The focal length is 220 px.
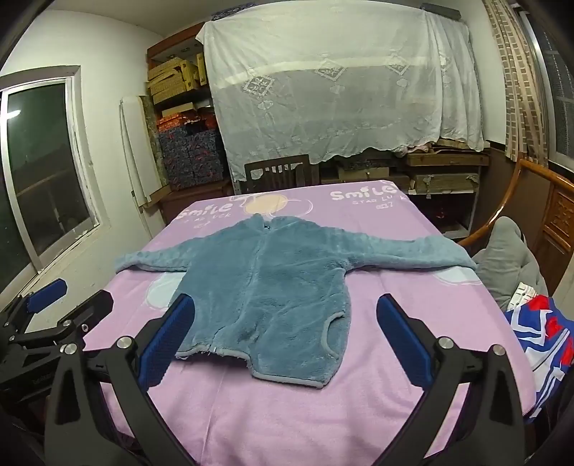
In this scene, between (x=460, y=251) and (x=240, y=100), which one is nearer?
(x=460, y=251)

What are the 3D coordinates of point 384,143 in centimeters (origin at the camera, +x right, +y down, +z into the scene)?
(61.5, -55.8, 118.8)

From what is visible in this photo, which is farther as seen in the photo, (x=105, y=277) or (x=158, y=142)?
(x=158, y=142)

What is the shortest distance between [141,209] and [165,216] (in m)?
0.26

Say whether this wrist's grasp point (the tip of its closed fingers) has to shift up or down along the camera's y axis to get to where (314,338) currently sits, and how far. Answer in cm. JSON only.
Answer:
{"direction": "down", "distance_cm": 10.9}

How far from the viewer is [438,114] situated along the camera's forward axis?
98.2cm

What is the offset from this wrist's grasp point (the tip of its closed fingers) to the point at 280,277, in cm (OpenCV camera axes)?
(-1.2, 5.2, 30.8)

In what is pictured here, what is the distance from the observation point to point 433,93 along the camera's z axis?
930 mm

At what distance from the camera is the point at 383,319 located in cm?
10.0

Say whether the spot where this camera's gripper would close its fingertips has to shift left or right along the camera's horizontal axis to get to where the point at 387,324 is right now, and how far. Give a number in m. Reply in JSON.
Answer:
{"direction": "right", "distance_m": 0.049}

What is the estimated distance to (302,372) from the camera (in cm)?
24.1

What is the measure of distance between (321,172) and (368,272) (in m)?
1.11

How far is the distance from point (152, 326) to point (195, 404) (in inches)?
10.12

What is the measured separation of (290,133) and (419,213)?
3.092ft

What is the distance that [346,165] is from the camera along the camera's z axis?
1339mm

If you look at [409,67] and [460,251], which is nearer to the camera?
[460,251]

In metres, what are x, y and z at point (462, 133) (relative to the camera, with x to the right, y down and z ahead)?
(1.157, -0.652, 0.974)

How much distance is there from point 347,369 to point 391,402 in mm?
78

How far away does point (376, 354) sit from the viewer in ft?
0.82

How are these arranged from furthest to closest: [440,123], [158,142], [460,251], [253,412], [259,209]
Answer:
[158,142] → [440,123] → [259,209] → [460,251] → [253,412]

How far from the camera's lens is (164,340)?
0.08 meters

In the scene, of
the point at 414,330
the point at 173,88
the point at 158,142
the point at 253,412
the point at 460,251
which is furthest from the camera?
the point at 158,142

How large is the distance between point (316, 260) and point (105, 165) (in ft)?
4.88

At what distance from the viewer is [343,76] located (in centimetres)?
103.2

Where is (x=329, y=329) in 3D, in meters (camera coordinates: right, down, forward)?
(0.064, 0.139, 0.296)

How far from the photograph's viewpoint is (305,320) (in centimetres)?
31.8

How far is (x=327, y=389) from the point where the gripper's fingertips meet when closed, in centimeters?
19.1
